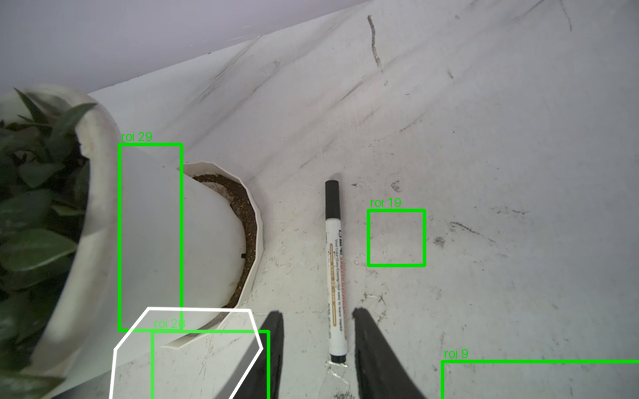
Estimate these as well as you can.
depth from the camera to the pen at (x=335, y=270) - 187 mm
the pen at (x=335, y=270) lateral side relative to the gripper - right
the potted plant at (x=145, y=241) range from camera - 110 mm
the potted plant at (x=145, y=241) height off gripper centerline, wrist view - up: 18 mm
